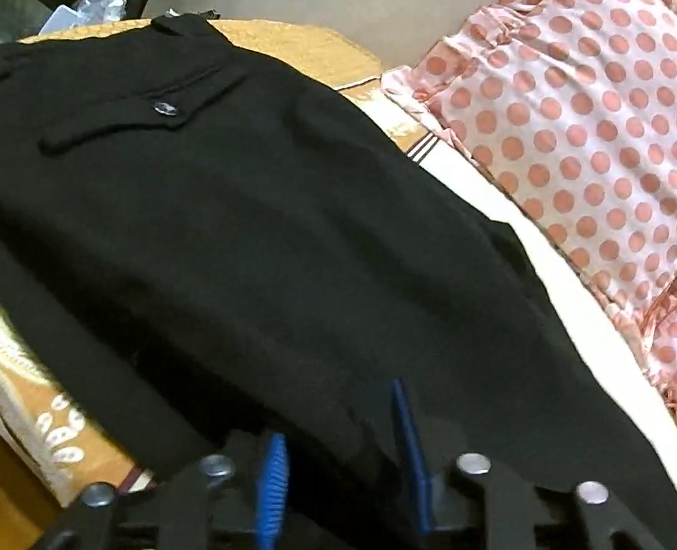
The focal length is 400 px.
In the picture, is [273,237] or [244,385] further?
[273,237]

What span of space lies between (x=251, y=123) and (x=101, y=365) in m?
0.151

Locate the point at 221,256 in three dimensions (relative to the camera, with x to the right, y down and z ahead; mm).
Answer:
(-43, -7, 143)

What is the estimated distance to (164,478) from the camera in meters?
0.098

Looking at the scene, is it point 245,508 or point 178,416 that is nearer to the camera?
point 245,508

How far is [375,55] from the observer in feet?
1.901

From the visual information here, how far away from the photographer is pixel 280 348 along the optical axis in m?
0.129

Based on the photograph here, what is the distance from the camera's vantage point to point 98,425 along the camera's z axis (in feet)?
0.325

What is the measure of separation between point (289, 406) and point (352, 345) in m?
0.045

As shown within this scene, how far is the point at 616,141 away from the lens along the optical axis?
383 mm

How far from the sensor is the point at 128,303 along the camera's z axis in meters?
0.111

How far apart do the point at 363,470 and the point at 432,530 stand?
53 millimetres

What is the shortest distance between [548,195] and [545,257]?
81 mm

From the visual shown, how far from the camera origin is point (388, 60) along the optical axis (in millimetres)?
576

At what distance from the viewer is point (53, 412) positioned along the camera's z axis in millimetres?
93

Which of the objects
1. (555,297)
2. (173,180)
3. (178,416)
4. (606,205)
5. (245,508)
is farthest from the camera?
(606,205)

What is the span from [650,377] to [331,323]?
1.741ft

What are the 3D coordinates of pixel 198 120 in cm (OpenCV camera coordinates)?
(-7.2, -7.9, 18.6)

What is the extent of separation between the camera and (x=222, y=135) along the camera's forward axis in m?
0.187

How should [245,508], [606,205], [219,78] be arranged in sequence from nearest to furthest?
[245,508]
[219,78]
[606,205]

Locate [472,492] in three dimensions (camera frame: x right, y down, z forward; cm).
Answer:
(2.7, 4.3, 6.8)

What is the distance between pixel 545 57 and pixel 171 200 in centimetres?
46.0
